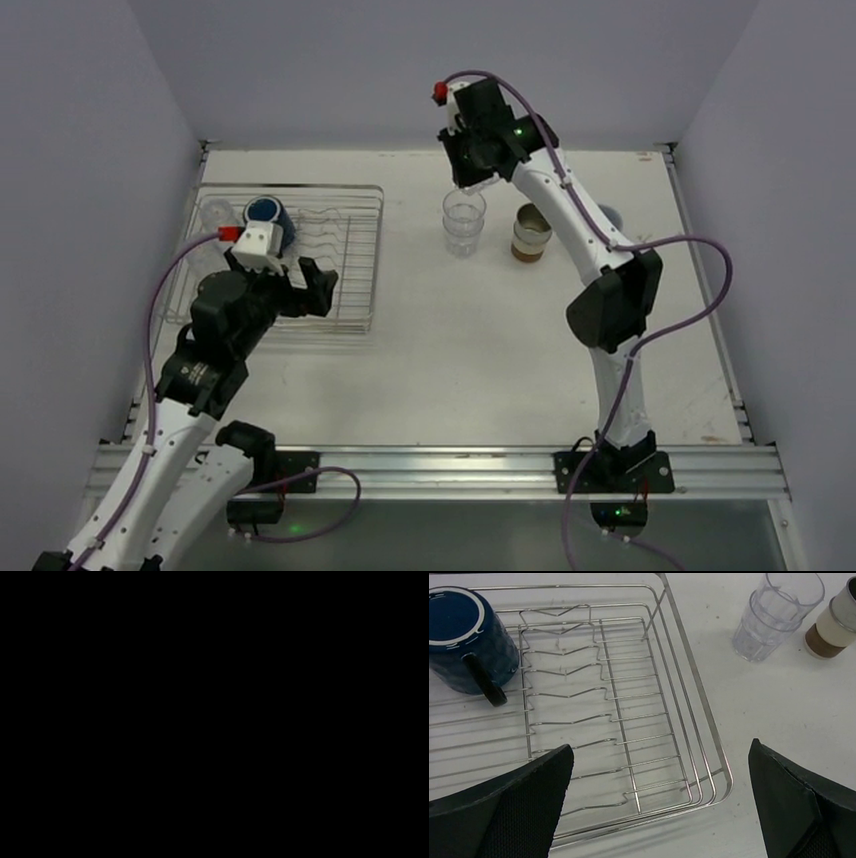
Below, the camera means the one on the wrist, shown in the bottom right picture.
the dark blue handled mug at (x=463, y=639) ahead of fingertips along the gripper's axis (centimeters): 16
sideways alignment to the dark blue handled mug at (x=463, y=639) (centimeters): left 19
